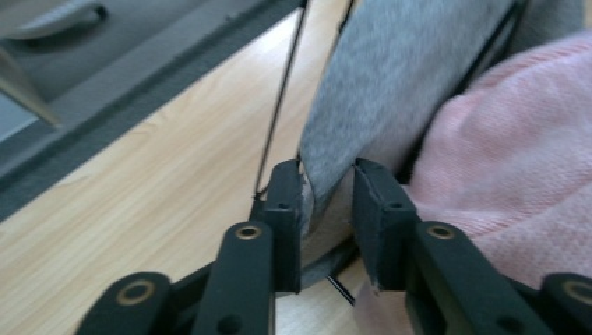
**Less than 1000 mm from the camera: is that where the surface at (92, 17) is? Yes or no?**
no

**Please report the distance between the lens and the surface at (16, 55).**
1361 mm

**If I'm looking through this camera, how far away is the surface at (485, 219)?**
85 mm

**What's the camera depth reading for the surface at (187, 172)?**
291 mm

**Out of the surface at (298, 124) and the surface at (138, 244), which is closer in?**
the surface at (138, 244)

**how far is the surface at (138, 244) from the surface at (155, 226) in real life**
20 mm

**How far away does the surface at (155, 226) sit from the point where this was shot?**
267 mm

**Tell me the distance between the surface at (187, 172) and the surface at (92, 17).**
1618 mm

